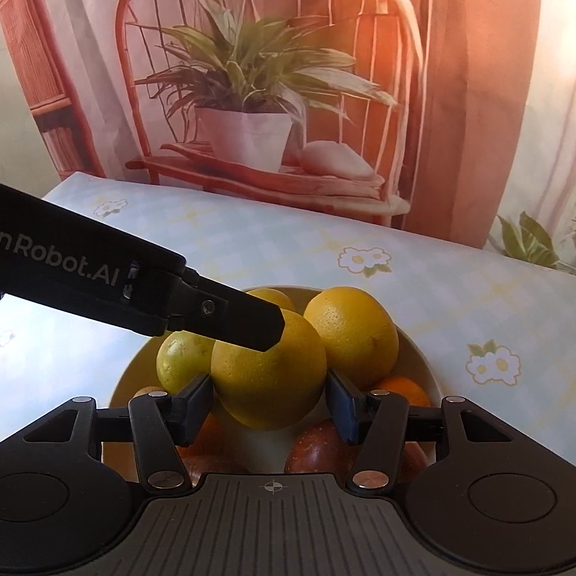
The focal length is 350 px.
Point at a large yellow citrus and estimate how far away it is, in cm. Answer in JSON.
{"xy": [356, 329], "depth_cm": 17.2}
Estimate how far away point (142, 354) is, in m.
0.210
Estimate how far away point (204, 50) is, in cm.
33.2
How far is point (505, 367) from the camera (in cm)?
20.0
